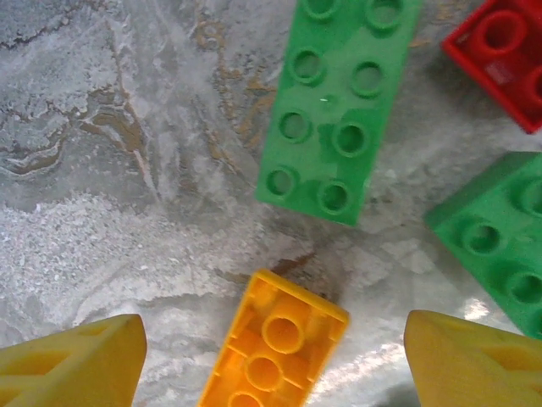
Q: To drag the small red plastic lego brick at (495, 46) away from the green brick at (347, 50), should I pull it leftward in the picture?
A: no
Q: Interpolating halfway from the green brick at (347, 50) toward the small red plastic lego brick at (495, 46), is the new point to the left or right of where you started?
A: right
